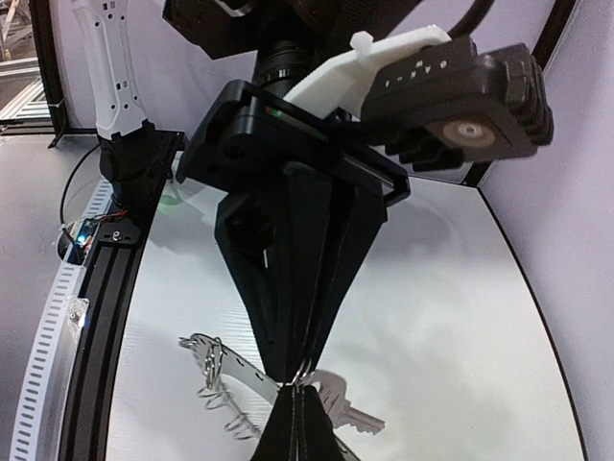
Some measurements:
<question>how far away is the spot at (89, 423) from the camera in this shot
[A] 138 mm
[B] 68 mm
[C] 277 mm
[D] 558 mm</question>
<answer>[C]</answer>
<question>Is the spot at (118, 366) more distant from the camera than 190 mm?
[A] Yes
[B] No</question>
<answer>[A]</answer>
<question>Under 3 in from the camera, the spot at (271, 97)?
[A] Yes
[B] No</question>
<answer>[B]</answer>
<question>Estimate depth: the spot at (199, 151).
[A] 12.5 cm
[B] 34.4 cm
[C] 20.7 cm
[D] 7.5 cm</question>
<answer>[A]</answer>
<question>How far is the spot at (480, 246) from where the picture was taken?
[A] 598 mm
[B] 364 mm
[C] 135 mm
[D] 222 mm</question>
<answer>[A]</answer>
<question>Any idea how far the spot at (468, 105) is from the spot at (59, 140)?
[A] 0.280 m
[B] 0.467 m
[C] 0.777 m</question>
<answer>[C]</answer>
